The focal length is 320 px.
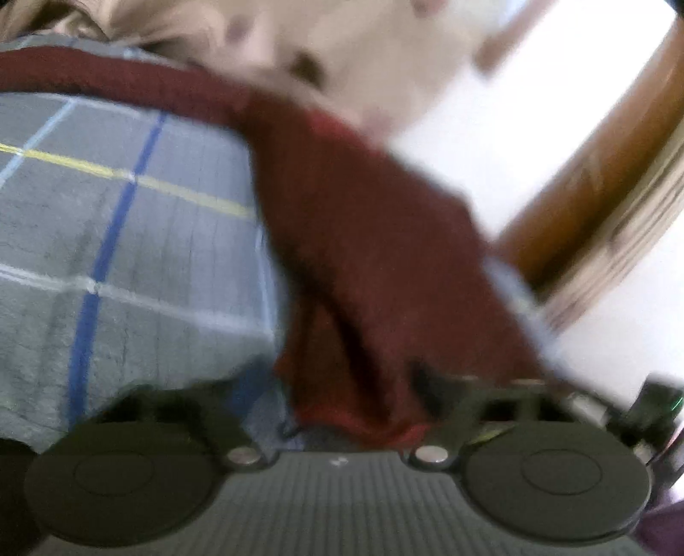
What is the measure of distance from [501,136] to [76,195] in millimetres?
949

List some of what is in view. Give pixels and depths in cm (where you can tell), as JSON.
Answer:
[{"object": "dark red knitted sweater", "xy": [363, 256]}, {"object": "grey-blue checked blanket", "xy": [149, 256], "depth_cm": 15.8}]

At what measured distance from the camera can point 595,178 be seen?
0.940 m

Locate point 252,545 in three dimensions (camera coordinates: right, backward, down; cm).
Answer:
(-1.4, -3.7, 4.1)

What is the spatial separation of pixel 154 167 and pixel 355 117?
1.820 feet

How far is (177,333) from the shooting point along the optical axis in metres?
0.142

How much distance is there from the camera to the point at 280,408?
15.2 centimetres

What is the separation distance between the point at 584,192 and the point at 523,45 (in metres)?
0.731

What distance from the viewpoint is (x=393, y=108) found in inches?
25.46

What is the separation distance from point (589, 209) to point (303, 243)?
4.756 ft

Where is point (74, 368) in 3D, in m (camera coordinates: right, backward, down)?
(-0.107, -0.095, 0.034)

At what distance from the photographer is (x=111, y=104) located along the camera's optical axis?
0.217 metres

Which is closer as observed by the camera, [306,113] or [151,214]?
[151,214]

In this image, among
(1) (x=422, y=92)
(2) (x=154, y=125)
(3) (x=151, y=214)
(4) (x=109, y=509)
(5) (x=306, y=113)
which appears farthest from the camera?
(1) (x=422, y=92)

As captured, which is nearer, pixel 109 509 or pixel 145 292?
pixel 109 509

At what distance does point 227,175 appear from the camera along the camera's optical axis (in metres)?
0.261

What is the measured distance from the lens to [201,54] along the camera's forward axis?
1.292 feet

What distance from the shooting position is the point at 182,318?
14.9 cm
